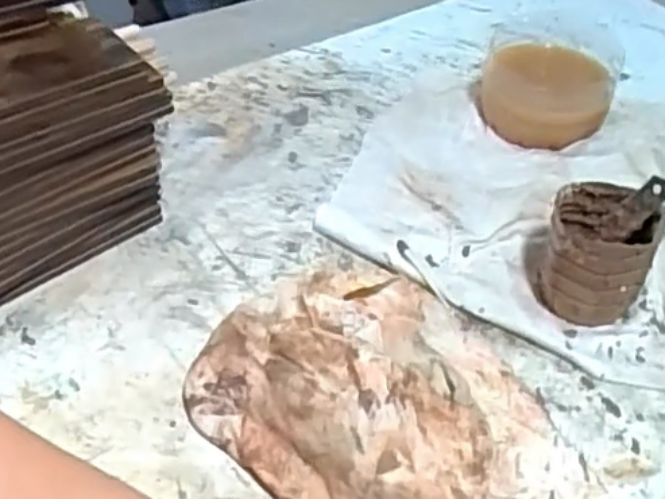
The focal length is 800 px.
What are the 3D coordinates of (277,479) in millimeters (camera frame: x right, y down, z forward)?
(-29, 120, 416)

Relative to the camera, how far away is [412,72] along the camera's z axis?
721mm

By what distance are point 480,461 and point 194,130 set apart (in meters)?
0.379

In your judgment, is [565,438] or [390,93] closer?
[565,438]

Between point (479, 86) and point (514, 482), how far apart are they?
14.50 inches

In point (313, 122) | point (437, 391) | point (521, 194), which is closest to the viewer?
point (437, 391)

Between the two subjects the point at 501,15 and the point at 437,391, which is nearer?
the point at 437,391

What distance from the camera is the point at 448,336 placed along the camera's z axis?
500mm

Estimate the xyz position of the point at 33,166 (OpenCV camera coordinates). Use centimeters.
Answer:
(-17.7, -4.9, 47.8)

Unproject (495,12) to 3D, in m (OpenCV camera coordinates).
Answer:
(0.164, -0.239, 0.799)

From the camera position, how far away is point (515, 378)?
1.577 ft

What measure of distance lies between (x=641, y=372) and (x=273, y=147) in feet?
1.067

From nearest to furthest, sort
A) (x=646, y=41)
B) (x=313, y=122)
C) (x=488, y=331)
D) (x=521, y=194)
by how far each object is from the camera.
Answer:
(x=488, y=331) → (x=521, y=194) → (x=313, y=122) → (x=646, y=41)

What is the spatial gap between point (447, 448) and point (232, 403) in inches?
4.66

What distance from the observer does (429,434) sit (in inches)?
16.68

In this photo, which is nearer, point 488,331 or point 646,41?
point 488,331

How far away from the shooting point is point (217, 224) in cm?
57.7

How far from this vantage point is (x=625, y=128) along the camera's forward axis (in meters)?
0.603

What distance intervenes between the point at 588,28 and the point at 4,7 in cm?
52.9

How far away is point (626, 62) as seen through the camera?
0.723 m

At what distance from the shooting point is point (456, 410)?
43.3 centimetres

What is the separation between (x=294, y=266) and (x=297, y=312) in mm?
72

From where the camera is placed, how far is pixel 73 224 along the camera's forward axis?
52.8 cm
